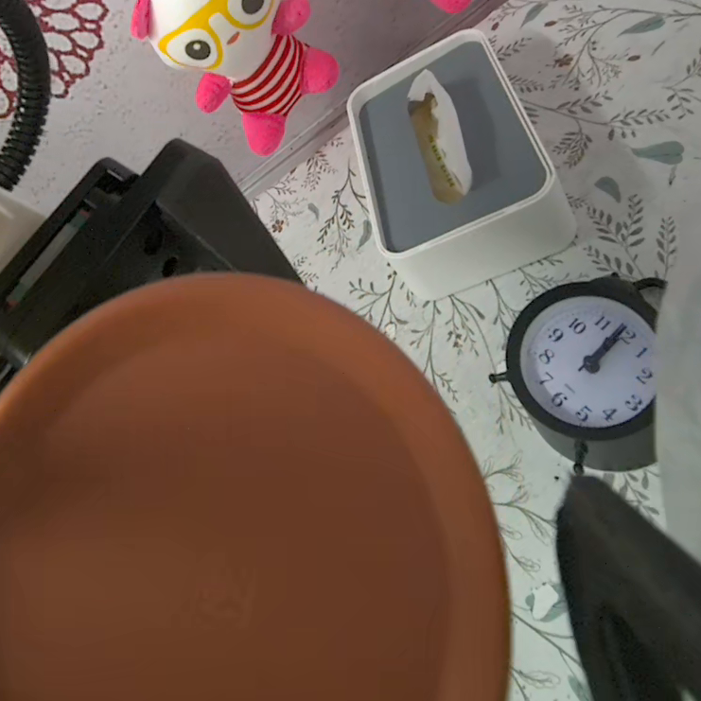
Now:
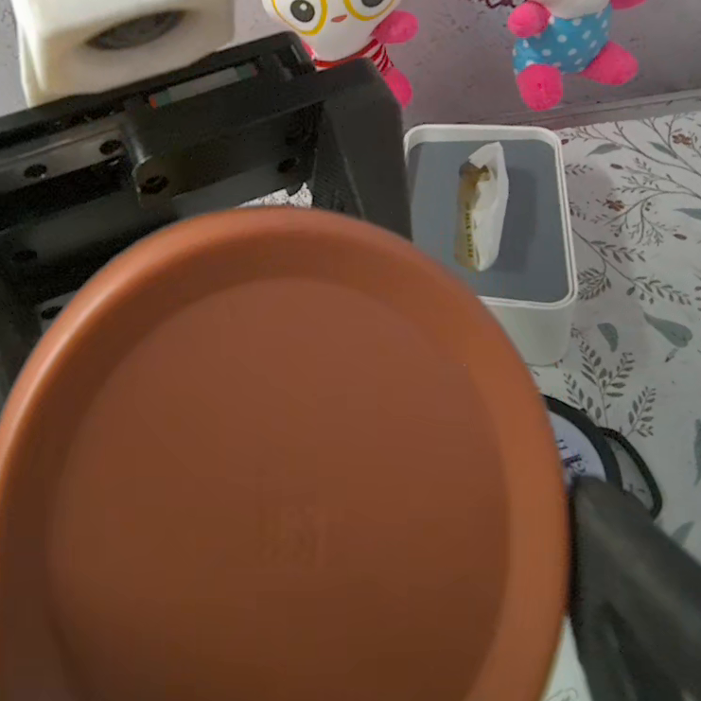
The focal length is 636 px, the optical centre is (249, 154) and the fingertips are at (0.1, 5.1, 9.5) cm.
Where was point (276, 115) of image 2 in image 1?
[125, 237]
